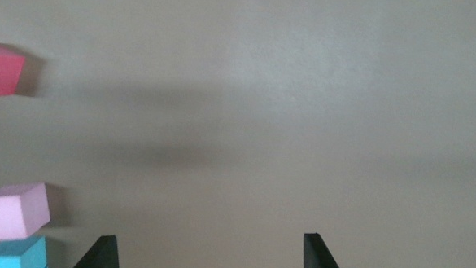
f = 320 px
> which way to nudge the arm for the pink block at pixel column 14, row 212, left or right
I'd say left.
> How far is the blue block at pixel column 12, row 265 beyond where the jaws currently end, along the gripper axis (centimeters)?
About 26.0cm, forward only.
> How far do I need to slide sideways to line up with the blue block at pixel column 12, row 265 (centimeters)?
Probably 29.6cm to the left.
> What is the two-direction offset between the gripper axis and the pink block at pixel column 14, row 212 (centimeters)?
Move 28.8cm to the left and 9.2cm down.
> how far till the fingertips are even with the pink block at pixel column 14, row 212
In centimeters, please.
Approx. 26.1cm.
